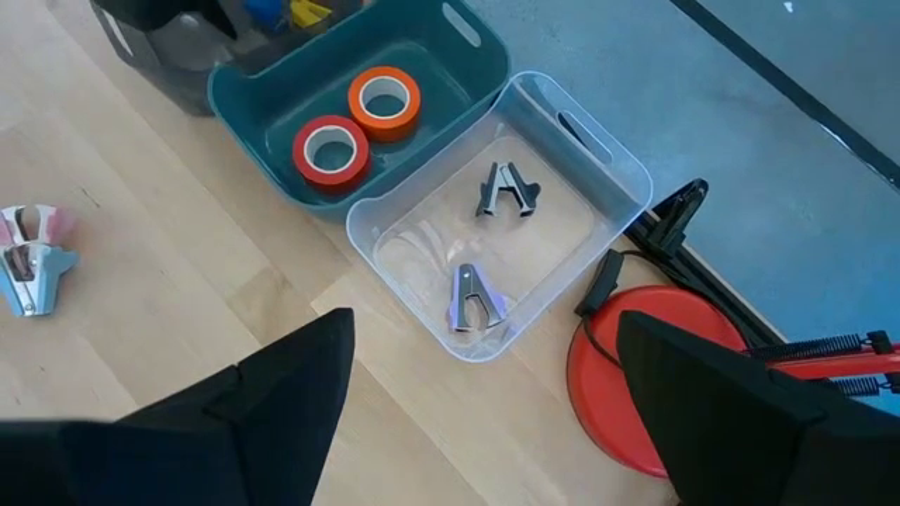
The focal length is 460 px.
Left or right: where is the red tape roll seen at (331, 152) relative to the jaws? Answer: Left, no doubt.
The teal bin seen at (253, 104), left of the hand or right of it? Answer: It's left for the teal bin seen at (253, 104).
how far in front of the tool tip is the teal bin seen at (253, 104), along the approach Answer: About 11.1 in.
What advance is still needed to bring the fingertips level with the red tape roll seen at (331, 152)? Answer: The red tape roll seen at (331, 152) is 11.8 in ahead.
